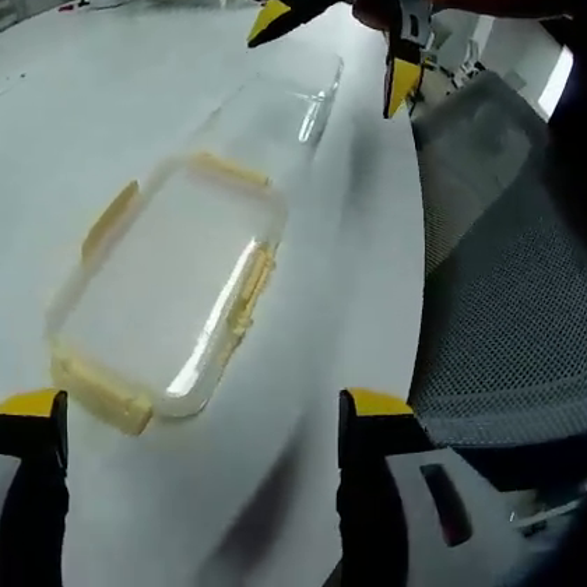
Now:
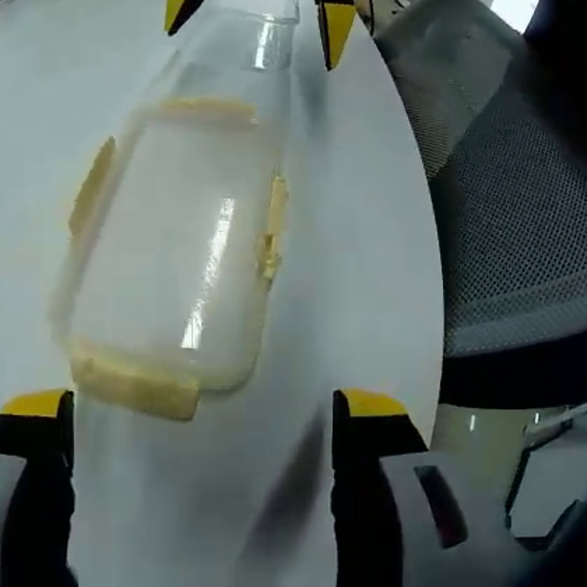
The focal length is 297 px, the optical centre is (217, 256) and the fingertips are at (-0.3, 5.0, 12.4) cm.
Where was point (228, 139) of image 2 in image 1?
[239, 202]
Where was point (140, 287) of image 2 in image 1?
[128, 314]
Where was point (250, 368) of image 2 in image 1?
[203, 405]
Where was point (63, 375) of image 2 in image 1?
[44, 369]
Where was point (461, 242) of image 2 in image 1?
[441, 335]
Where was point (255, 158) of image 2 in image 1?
[257, 225]
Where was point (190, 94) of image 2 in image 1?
[219, 152]
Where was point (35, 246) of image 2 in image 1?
[48, 258]
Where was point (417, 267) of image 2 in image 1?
[387, 352]
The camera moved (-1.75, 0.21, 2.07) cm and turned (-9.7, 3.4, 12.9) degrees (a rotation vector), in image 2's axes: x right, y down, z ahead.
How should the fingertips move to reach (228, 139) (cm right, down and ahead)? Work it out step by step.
In image 1: (239, 202)
Lens distortion: small
Without the rotation = (239, 202) rotated by (9.7, -3.4, -12.9) degrees = (203, 147)
Disparity in x = 203 - 228 = -25 px
Pixels from centre = 203 - 217 = -14 px
Depth = (focal length * move right - pixels from centre * move ahead) / disparity = (297 * (-1.75) - (-14) * 2.07) / (-25) = (-519.75 - (-28.98)) / (-25) = -490.77 / (-25) = 19.6 cm
Right of the camera ≈ 0.7 cm
Down from the camera ≈ -8.2 cm
Offset = (right, down, depth) - fingertips = (0.7, -8.2, 19.6) - (-0.3, 5.0, 12.4) = (1.0, -13.2, 7.2) cm
Between the fingers? no
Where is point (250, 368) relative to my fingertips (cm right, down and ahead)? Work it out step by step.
In image 1: (203, 405)
Lens distortion: large, but it mostly cancels out here
Without the rotation = (203, 405) rotated by (9.7, -3.4, -12.9) degrees = (213, 348)
Disparity in x = 213 - 250 = -37 px
Pixels from centre = 213 - 217 = -4 px
Depth = (focal length * move right - pixels from centre * move ahead) / disparity = (297 * (-1.75) - (-4) * 2.07) / (-37) = (-519.75 - (-8.28)) / (-37) = -511.47 / (-37) = 13.8 cm
Right of the camera ≈ 1.6 cm
Down from the camera ≈ 5.5 cm
Offset = (right, down, depth) - fingertips = (1.6, 5.5, 13.8) - (-0.3, 5.0, 12.4) = (1.9, 0.5, 1.4) cm
Between the fingers? maybe
